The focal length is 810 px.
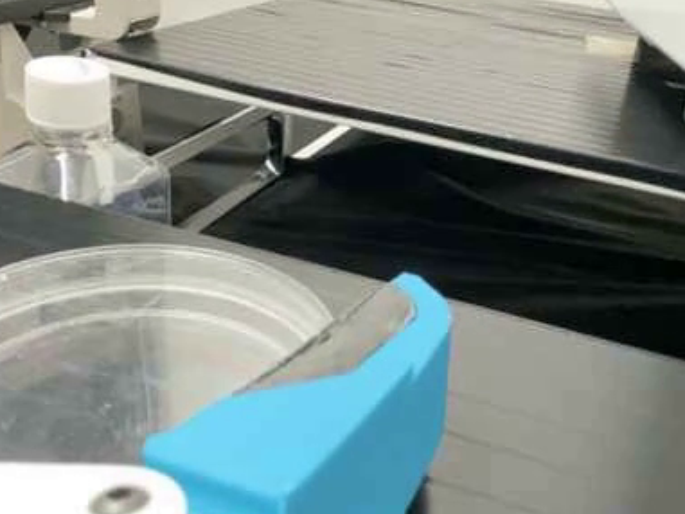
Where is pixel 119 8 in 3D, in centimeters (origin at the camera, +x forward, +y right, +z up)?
(48.7, -13.4, 15.0)

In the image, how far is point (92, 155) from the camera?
0.411m

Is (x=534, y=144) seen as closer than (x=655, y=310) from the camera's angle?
Yes

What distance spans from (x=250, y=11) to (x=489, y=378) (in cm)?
52.0

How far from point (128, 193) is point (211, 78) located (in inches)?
3.55

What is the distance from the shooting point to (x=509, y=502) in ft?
0.573

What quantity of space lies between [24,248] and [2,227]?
17mm

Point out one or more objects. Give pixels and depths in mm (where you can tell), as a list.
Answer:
- bottle (72, 171): 403 mm
- dish (18, 399)

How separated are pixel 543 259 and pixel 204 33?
1.169 ft

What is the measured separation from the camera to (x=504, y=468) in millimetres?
184

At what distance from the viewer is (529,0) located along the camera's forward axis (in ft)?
3.040

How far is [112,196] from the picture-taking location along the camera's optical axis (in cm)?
40.8

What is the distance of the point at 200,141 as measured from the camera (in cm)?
64.0

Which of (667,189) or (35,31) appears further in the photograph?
(35,31)

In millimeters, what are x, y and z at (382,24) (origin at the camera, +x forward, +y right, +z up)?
(683, 34, 199)

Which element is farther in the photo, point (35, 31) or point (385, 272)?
point (385, 272)

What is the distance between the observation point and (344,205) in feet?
2.555

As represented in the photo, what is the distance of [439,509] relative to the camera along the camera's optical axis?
0.172 metres
